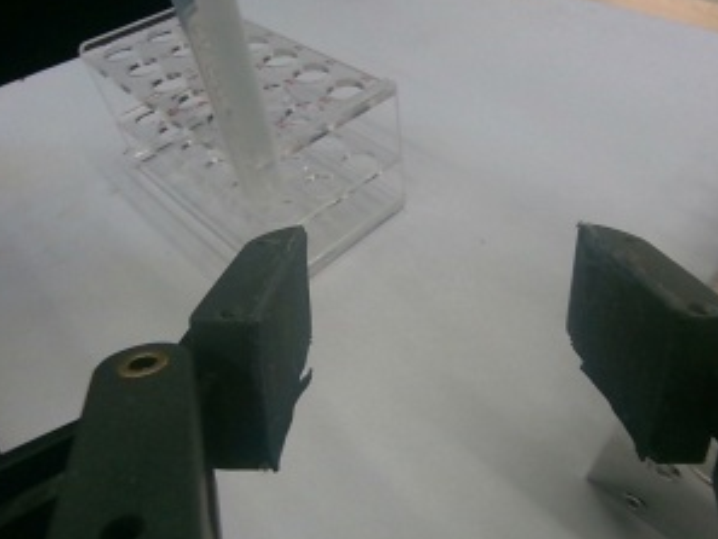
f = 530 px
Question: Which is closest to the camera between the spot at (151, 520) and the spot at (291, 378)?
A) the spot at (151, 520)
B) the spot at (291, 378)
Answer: A

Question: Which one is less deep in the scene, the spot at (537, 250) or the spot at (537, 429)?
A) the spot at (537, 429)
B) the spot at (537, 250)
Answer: A

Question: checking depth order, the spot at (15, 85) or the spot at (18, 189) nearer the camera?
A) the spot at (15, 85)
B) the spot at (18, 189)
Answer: B

